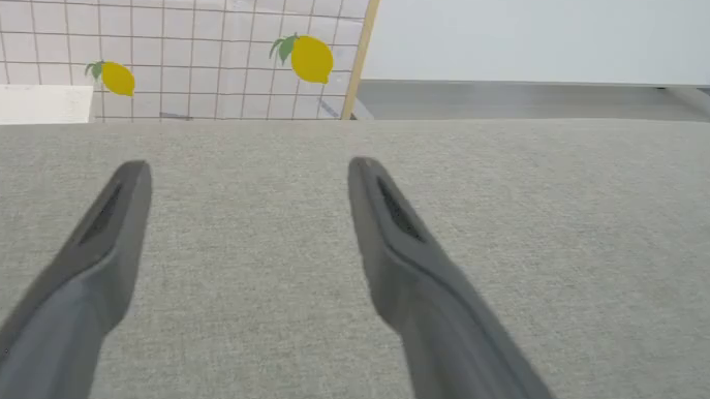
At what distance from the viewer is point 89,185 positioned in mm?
262

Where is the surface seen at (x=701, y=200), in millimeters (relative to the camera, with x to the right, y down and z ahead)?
(240, -2, 415)

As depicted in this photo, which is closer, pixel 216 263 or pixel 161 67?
pixel 216 263

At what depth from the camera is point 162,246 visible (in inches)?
9.34

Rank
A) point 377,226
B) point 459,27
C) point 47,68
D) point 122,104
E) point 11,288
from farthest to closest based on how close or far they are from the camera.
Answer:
1. point 459,27
2. point 122,104
3. point 47,68
4. point 11,288
5. point 377,226

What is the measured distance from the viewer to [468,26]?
121.2cm

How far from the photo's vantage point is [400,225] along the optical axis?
91 millimetres

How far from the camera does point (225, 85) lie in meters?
0.857

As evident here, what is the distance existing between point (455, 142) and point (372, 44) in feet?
2.561

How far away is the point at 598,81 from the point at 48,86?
1366mm

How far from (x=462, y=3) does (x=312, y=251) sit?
3.439 feet

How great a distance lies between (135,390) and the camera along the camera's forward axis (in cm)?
17.9

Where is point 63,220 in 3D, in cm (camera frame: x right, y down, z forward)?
(-14.6, 1.2, 23.3)

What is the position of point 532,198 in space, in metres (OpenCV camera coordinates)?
(0.111, -0.002, 0.359)

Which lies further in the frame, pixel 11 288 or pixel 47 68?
pixel 47 68

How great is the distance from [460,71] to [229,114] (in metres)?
0.636

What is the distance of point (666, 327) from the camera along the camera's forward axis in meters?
0.288

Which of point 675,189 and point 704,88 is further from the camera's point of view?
point 704,88

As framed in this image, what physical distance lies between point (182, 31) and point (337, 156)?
0.548 m

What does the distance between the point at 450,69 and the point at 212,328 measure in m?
1.160

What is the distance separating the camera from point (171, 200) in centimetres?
26.8

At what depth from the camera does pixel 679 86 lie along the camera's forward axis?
5.489 ft

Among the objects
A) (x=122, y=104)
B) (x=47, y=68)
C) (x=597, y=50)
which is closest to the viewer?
(x=47, y=68)
